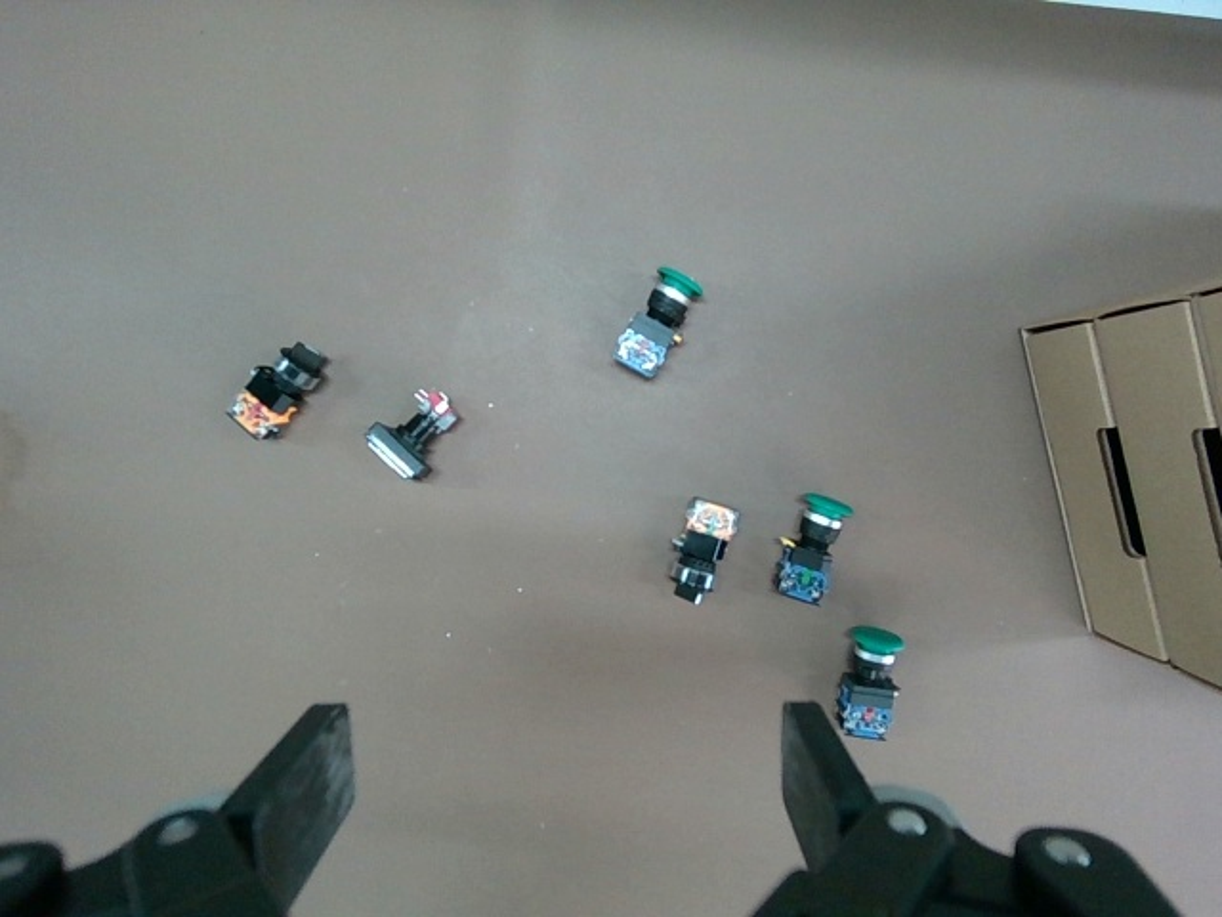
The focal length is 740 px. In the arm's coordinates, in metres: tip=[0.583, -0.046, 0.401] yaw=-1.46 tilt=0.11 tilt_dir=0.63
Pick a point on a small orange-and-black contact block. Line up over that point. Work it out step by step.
Small orange-and-black contact block: pixel (701, 545)
Where the gripper would land: (626, 527)
Gap right in the image: about 0.056 m
Gap up in the image: about -0.011 m
Image right, in the arm's axes = (cos(yaw), sin(yaw)) = (cos(-1.46), sin(-1.46)) = (0.111, -0.994)
Image up, in the arm's axes = (-sin(yaw), cos(yaw)) = (0.994, 0.111)
Move = gap right * image right + gap up * image up = 0.056 * (0.111, -0.994) + (-0.011) * (0.994, 0.111) = (-0.005, -0.057) m
Goal = tip + move = (0.583, -0.046) + (-0.005, -0.057) = (0.578, -0.103) m
Length of the move = sqrt((-0.005)^2 + (-0.057)^2) = 0.057 m
Lined up already (within 0.02 m)? 0.057 >= 0.02, so no
